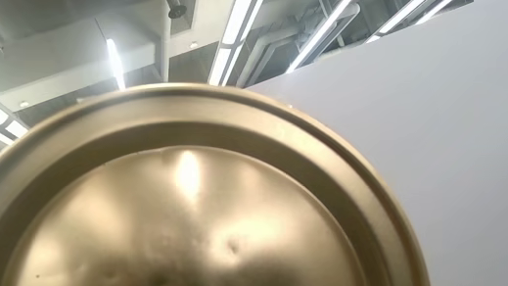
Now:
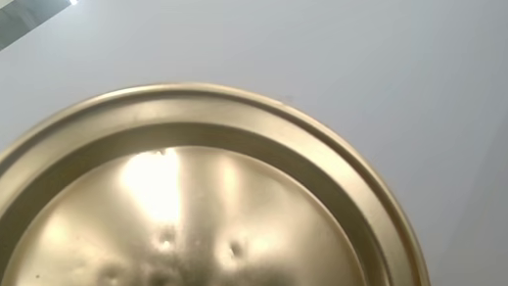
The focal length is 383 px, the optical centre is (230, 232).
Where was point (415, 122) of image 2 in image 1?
[436, 277]
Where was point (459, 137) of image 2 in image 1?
out of view
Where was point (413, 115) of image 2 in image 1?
[434, 270]
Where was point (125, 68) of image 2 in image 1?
hidden
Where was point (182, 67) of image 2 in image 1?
hidden
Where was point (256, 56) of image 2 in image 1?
hidden
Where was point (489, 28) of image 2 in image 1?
[507, 204]
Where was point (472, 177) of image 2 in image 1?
out of view
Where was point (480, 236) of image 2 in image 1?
out of view
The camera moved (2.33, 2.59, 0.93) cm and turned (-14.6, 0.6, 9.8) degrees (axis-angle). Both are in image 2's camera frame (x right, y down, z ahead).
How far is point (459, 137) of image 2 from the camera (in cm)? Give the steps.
In image 1: out of view, so can't triangulate
Depth ~ 47.7 cm
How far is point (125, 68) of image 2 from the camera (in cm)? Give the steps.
In image 1: hidden, so can't triangulate
Depth ~ 40.9 cm
